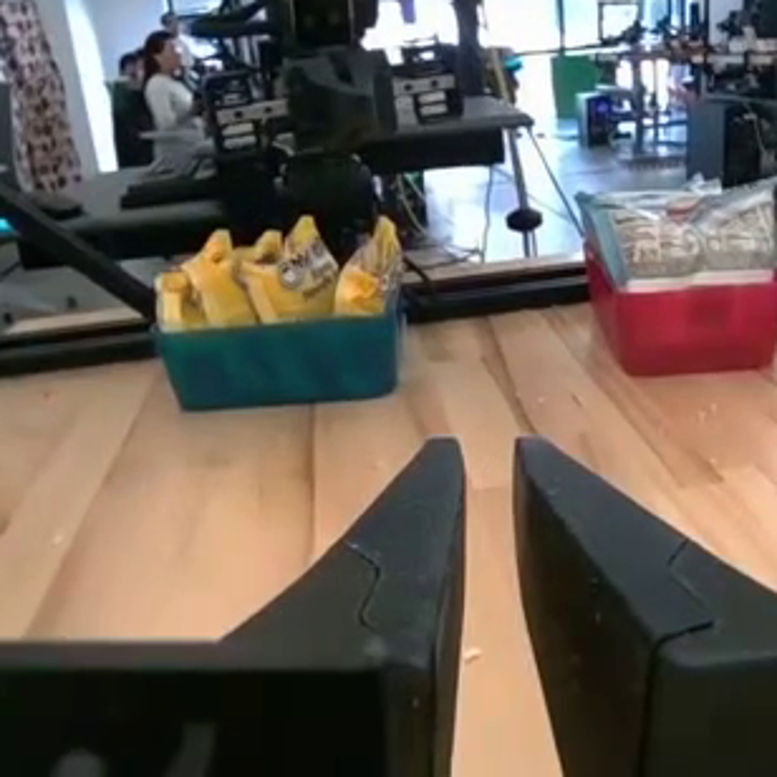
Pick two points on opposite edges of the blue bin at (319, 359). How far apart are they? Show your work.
True size ≈ 17.4 cm
Opposite edges: (169, 376), (400, 347)
Size in pixels = √((400 - 169)² + (376 - 347)²) = 233 px
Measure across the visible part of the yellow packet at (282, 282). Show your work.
True size ≈ 7.1 cm
Opposite edges: (250, 300), (332, 256)
Size in pixels = √((332 - 250)² + (300 - 256)²) = 93 px
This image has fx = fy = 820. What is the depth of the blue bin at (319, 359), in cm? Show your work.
Depth = focal length × true size / size in pixels = 820 × 17.4 / 233 = 61.2 cm
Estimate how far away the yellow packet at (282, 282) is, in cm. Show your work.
Depth = focal length × true size / size in pixels = 820 × 7.1 / 93 = 62.6 cm
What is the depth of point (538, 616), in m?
0.092
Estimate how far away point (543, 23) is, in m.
4.529
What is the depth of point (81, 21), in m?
4.756
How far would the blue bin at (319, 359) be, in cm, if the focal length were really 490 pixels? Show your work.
Depth = focal length × true size / size in pixels = 490 × 17.4 / 233 = 36.6 cm
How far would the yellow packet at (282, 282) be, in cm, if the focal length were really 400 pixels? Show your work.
Depth = focal length × true size / size in pixels = 400 × 7.1 / 93 = 30.5 cm
